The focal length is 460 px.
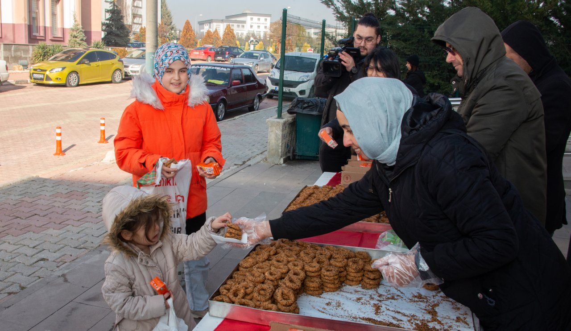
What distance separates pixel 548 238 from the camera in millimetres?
1961

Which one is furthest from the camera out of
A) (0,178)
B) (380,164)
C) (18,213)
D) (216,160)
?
(0,178)

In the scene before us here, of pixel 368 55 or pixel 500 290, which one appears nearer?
pixel 500 290

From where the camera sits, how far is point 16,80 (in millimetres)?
20906

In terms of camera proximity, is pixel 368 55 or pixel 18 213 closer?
pixel 368 55

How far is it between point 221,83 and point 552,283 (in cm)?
1402

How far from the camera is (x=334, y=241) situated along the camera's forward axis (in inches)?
124

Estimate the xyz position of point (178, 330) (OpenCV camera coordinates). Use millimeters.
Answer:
(-570, 879, 2449)

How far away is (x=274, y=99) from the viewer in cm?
2195

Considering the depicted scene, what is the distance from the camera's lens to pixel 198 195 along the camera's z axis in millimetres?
3572

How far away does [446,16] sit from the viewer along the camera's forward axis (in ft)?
29.8

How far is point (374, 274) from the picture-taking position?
2.45 m

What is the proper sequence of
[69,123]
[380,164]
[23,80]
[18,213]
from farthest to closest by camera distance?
[23,80], [69,123], [18,213], [380,164]

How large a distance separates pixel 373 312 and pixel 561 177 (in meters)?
2.08

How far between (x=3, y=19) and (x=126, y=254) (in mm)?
31822

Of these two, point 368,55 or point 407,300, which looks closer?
point 407,300

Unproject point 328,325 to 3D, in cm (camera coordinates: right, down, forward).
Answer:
(18, 69, 199)

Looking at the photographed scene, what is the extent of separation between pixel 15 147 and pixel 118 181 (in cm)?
377

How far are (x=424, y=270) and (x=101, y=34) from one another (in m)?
40.8

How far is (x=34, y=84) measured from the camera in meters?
20.7

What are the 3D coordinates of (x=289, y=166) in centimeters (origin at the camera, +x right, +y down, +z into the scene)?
(8, 2, 887)

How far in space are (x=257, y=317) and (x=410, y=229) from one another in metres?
0.79

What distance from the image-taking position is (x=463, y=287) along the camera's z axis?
197 cm
